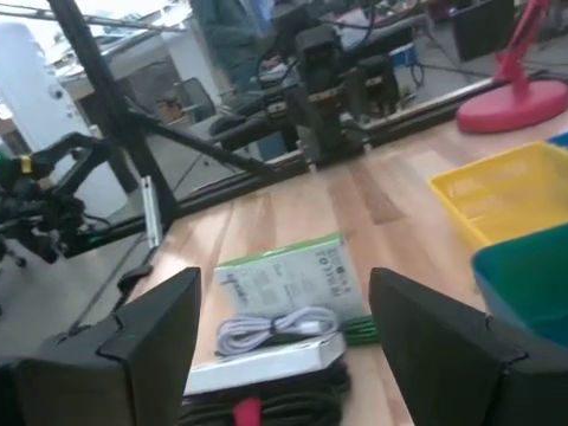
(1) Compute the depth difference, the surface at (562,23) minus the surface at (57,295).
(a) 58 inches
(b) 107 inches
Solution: (a) 58 inches
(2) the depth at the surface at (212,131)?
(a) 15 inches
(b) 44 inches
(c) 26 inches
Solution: (b) 44 inches
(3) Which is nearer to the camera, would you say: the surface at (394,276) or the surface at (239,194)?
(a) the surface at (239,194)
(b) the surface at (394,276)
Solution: (b) the surface at (394,276)
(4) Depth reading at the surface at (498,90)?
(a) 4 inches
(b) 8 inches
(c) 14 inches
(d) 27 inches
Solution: (d) 27 inches
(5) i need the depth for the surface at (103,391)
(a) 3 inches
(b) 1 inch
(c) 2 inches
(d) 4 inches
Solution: (c) 2 inches
